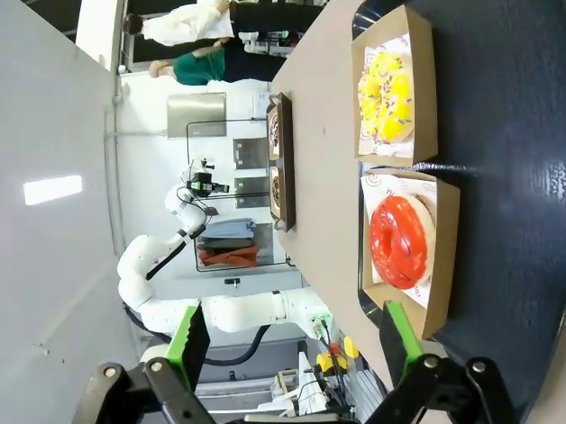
### What is the depth value of pixel (287, 194)?
Around 0.87 m

### pixel (390, 239) or pixel (231, 221) nearer to camera
Pixel (390, 239)

### Please give distance of pixel (231, 221) from pixel (287, 194).
Around 3.74 m

### Checking: how far is pixel (151, 59) from my camera right now?
Around 4.53 m

